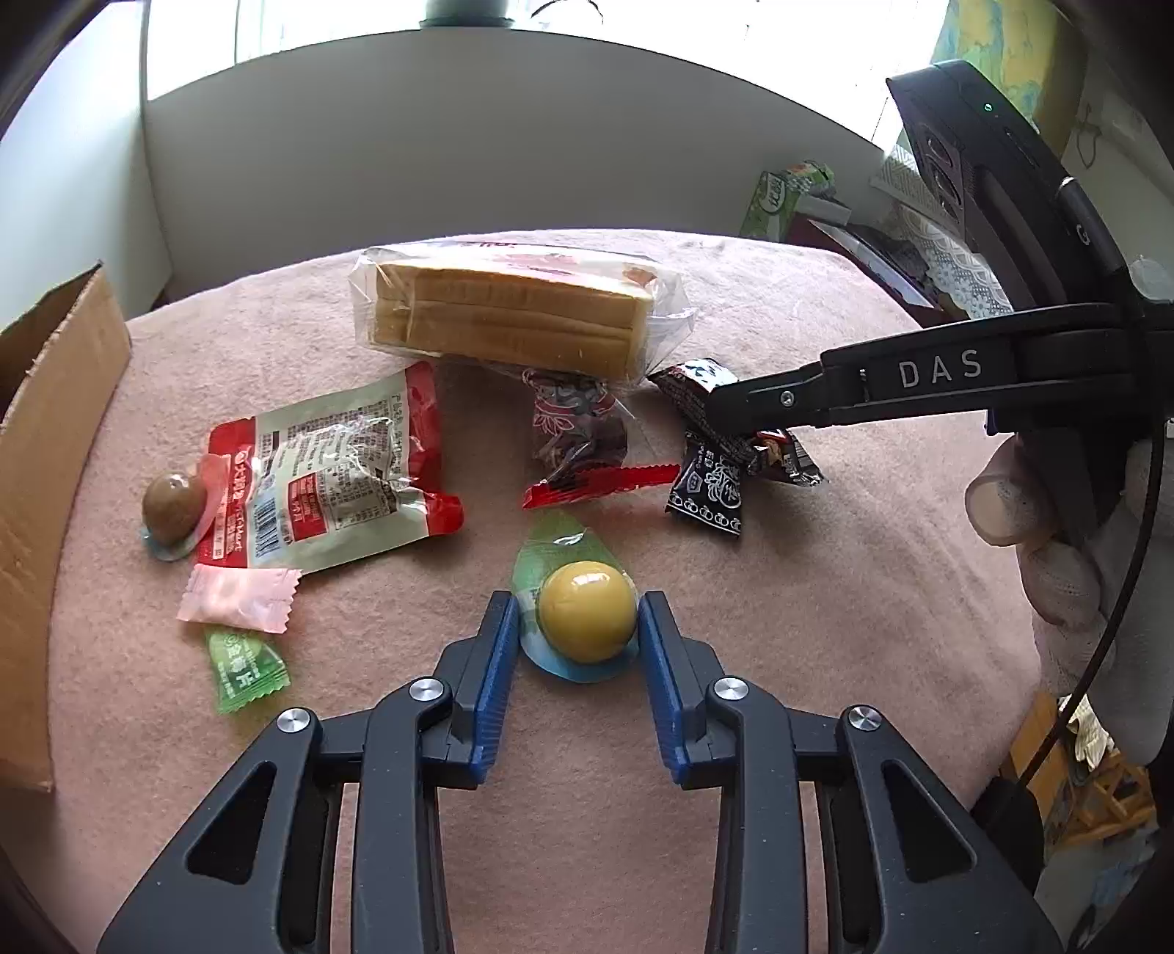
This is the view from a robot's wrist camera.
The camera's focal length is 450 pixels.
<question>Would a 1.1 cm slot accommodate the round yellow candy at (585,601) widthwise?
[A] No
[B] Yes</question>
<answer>[A] No</answer>
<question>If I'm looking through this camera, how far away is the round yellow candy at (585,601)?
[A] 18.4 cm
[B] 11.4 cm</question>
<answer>[B] 11.4 cm</answer>
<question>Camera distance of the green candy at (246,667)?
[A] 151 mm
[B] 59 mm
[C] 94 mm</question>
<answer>[C] 94 mm</answer>
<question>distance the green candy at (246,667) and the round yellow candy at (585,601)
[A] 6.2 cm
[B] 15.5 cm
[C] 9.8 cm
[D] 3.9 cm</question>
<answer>[C] 9.8 cm</answer>
